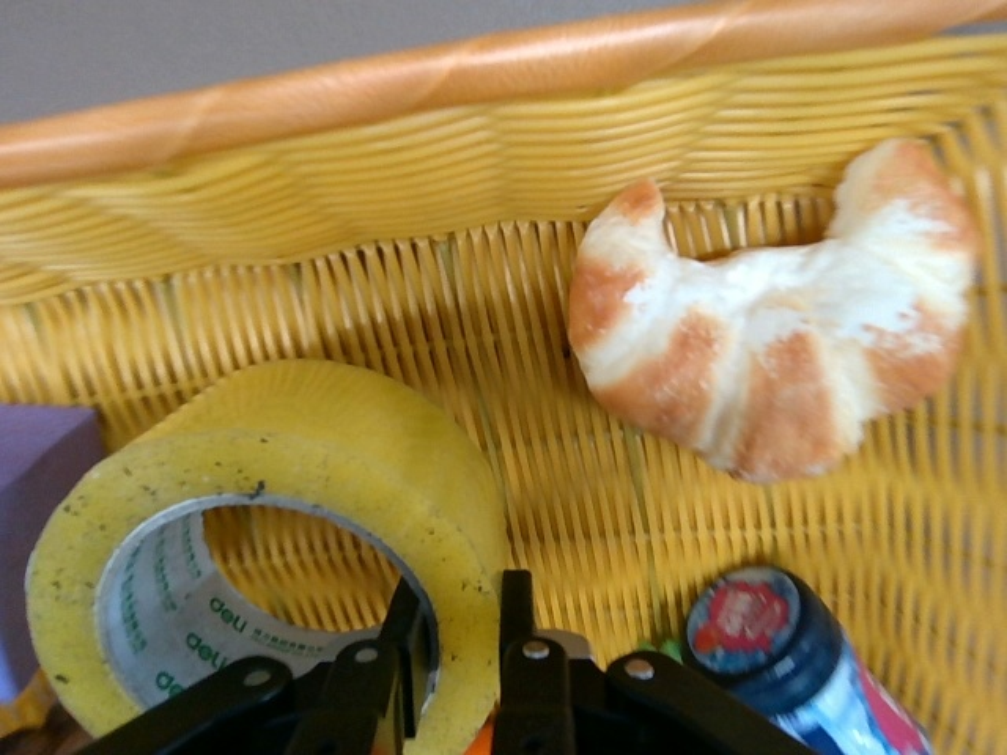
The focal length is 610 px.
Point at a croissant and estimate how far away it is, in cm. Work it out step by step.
Pixel: (771, 345)
Edges: (575, 355), (972, 287)
Size in the image = sqrt((972 - 575)**2 + (355 - 287)**2) = 403 px
True size ~ 9.4 cm
Depth = focal length * true size / size in the image = 610 * 9.4 / 403 = 14.2 cm
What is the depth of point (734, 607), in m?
0.20
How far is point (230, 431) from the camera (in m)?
0.13
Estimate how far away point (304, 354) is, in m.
0.19
